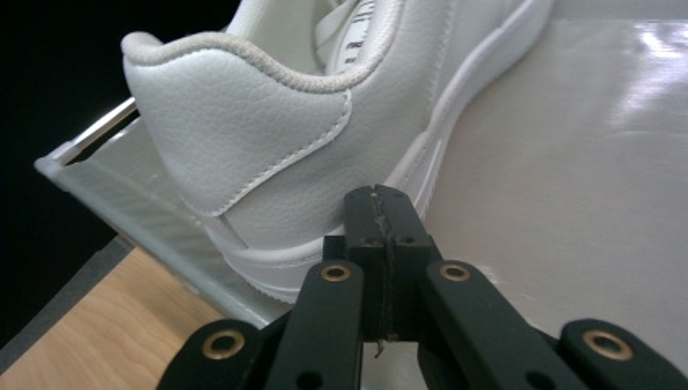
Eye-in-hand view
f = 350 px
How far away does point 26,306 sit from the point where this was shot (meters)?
0.985 m or so.
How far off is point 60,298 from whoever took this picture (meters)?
Maybe 1.082 m.
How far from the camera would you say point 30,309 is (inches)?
Looks like 39.1 in.
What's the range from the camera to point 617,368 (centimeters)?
Roughly 5.1 cm.
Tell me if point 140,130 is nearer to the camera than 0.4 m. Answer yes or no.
yes
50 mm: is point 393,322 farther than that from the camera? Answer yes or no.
yes
